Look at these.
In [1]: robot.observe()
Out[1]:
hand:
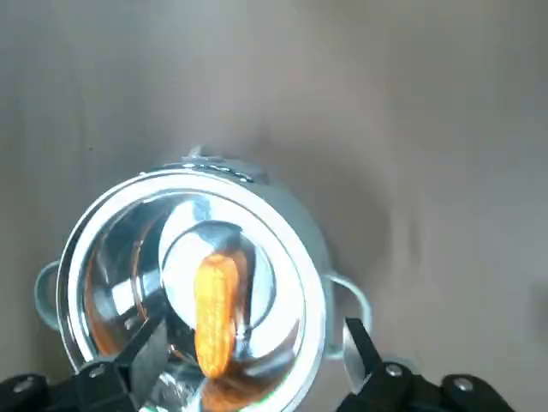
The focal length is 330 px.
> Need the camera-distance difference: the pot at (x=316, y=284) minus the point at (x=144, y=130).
-6.3 inches
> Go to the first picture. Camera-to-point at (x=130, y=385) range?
4.3 inches
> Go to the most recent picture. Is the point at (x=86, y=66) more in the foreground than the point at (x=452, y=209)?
no
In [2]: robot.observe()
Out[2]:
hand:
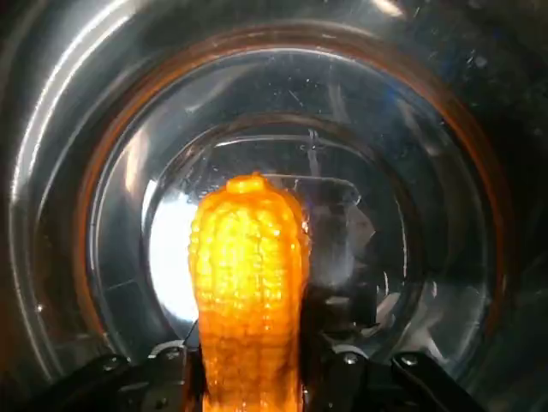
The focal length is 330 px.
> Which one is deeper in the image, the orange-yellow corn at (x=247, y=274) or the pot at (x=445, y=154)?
the pot
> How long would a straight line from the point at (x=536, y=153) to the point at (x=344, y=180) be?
3.1 inches
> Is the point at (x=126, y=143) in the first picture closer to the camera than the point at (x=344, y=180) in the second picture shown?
no
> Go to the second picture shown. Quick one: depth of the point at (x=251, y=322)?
4.3 inches
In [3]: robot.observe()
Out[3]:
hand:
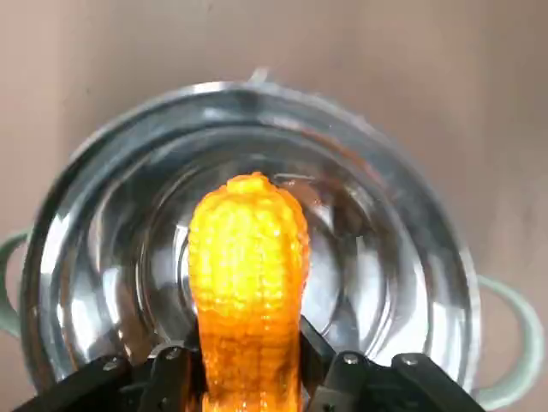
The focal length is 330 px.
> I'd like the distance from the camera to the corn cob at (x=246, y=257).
4.3 inches
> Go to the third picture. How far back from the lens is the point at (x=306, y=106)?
6.8 inches
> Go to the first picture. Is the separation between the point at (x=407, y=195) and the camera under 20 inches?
yes
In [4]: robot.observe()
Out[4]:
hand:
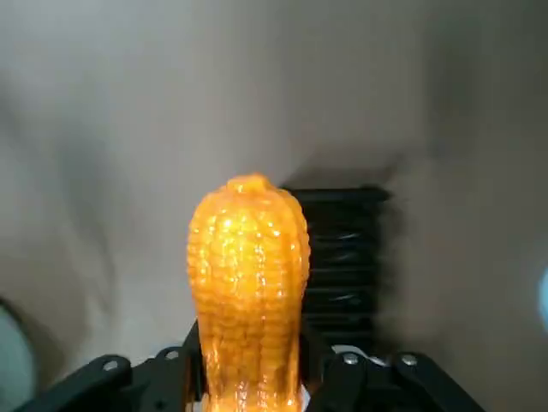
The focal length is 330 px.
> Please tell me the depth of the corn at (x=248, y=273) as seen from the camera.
4.3 inches
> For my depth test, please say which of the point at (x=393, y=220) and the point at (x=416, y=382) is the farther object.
the point at (x=393, y=220)
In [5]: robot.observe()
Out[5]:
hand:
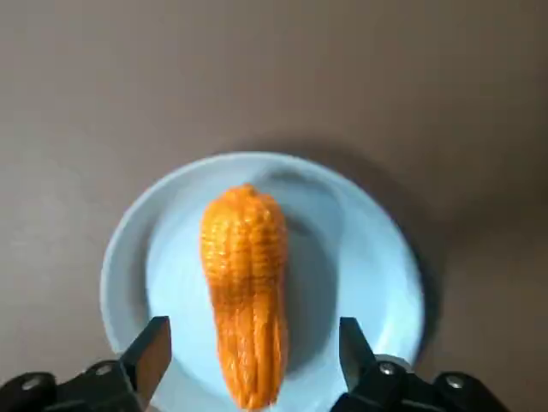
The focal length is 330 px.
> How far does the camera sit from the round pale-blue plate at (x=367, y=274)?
7.5 inches
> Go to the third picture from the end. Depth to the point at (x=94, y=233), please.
7.5 inches
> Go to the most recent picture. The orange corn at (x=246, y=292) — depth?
6.2 inches
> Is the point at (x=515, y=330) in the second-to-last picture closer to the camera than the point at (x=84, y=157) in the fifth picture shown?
no
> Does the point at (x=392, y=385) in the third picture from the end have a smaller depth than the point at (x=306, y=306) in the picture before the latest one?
yes
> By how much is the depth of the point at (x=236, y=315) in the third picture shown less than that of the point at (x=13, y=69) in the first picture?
12.7 inches
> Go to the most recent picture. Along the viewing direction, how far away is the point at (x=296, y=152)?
7.2 inches
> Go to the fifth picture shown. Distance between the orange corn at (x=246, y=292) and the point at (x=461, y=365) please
5.8 inches
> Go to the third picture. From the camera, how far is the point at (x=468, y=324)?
7.5 inches
